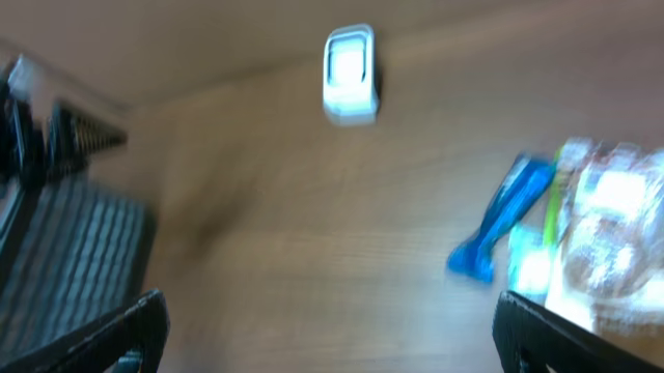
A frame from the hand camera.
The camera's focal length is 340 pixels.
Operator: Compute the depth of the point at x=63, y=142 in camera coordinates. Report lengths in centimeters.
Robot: 35.3 cm.
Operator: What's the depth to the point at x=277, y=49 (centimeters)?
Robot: 72.0 cm.
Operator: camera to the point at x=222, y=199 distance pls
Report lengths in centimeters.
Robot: 70.3 cm.
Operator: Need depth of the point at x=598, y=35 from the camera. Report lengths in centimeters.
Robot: 49.2 cm.
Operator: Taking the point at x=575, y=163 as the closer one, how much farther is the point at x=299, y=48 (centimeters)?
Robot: 34.1 cm.
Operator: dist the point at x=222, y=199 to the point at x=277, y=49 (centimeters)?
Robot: 34.1 cm.
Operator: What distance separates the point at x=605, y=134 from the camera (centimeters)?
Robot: 44.5 cm.
